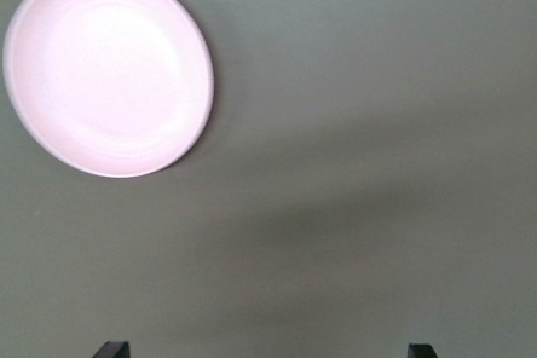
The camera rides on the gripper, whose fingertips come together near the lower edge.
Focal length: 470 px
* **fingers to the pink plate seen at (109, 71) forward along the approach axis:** 31.2 cm
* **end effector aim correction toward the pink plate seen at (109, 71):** 17.9 cm to the left / 14.0 cm up
